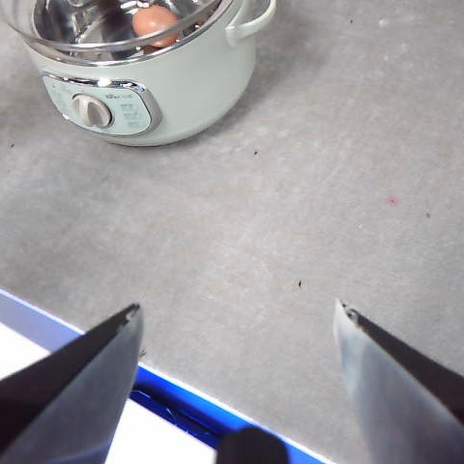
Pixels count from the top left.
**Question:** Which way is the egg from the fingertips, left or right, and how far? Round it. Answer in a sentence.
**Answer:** The side-to-side move that centers the gripper on the egg is 4 inches to the left.

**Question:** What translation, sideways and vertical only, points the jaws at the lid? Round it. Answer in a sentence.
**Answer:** The alignment correction needed for the lid in the end effector's frame is 7 inches to the left and 4 inches up.

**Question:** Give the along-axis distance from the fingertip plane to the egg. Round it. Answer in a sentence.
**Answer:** Along the gripper's pointing direction, the egg lies ahead of the fingertips by 17 inches.

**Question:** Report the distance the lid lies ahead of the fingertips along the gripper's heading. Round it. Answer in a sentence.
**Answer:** Looking down the gripper's axis, the fingertips are behind the lid by 16 inches.

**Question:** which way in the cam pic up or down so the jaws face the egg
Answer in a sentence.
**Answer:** In the wrist camera frame, the gripper points at the egg by going up.

